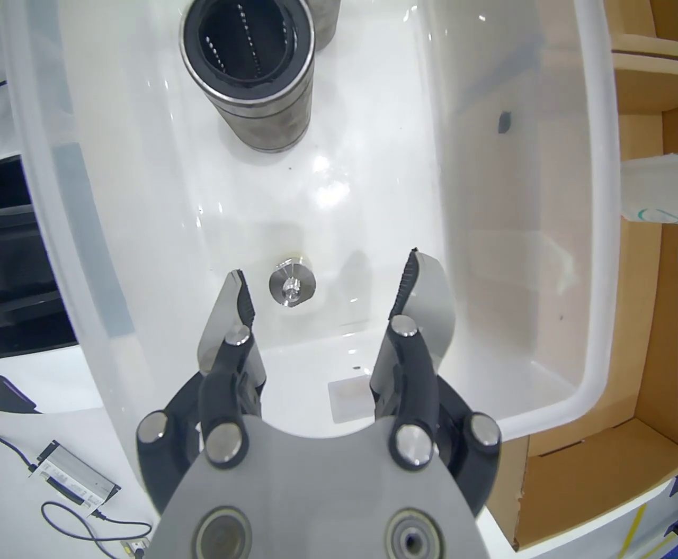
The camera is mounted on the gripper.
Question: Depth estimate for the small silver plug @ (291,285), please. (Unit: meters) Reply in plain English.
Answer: The distance from the camera to the small silver plug @ (291,285) is 0.131 m.

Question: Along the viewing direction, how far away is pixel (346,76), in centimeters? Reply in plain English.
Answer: Measured from the camera, pixel (346,76) is 15.7 cm away.

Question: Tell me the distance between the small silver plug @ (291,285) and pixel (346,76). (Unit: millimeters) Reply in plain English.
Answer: In the real scene, the small silver plug @ (291,285) and pixel (346,76) are separated by 139 mm, point to point.

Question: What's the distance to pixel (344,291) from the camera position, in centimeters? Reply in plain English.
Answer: The depth of pixel (344,291) is 18.5 cm.

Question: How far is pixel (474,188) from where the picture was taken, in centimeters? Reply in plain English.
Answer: Relative to the camera, pixel (474,188) sits at a depth of 14.7 cm.

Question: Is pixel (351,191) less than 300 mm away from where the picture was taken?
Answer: Yes.

